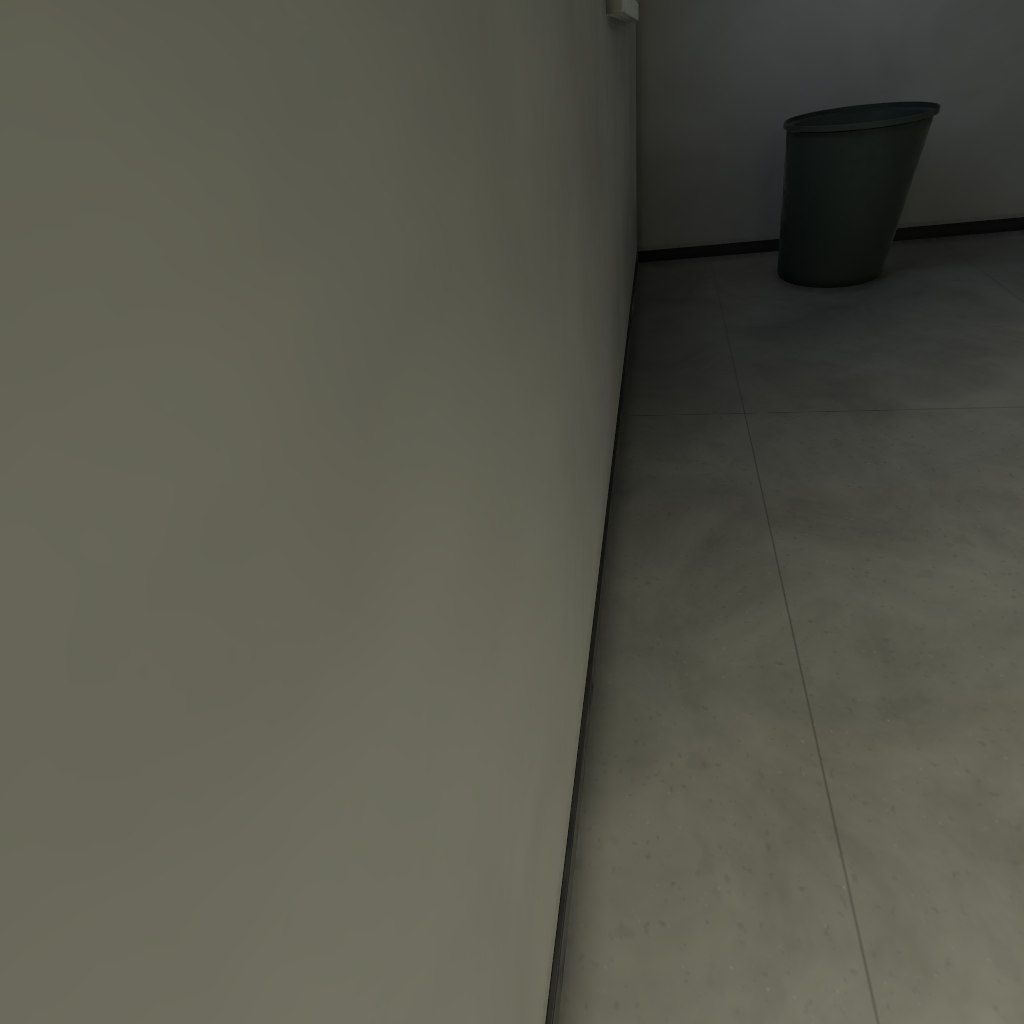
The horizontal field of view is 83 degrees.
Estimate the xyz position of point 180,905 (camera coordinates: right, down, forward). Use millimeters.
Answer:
(-72, 85, 124)

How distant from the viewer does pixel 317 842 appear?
0.176 meters

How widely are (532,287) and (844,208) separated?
2050 mm

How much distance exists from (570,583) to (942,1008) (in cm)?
57.3

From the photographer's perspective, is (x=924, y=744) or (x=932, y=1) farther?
(x=932, y=1)

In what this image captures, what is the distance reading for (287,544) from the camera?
159 mm

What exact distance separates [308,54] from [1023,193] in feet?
10.380

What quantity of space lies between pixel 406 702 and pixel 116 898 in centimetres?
13.3

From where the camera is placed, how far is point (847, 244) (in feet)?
6.638

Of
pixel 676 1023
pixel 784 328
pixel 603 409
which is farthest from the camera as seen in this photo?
pixel 784 328

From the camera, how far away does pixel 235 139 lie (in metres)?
0.136

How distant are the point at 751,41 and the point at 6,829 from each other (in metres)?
2.906

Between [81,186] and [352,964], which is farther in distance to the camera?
[352,964]

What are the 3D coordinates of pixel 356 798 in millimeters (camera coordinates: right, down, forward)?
(-54, 99, 199)

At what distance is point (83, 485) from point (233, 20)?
0.382 feet

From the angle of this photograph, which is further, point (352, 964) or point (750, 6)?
point (750, 6)

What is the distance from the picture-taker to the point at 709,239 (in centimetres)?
258.6

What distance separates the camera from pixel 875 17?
2.040 metres

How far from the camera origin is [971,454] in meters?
1.272

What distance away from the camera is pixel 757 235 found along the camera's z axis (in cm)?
253.9

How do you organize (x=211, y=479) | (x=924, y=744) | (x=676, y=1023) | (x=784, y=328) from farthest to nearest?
(x=784, y=328)
(x=924, y=744)
(x=676, y=1023)
(x=211, y=479)

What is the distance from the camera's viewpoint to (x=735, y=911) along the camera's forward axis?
0.677 m

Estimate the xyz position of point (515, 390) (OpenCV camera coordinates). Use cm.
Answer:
(0.3, -8.8, 41.3)
